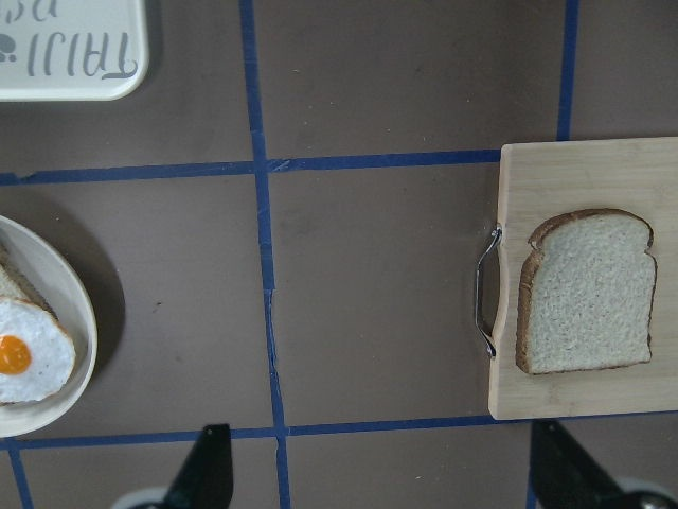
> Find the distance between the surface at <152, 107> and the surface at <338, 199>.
0.157 m
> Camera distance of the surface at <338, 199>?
0.393 m
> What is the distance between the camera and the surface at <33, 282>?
0.401 m
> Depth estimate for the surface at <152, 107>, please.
0.371 m
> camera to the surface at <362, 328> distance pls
0.423 m
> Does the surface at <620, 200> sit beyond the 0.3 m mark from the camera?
yes
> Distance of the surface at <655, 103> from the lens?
0.379 m
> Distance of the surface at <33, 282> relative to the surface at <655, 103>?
0.514 m
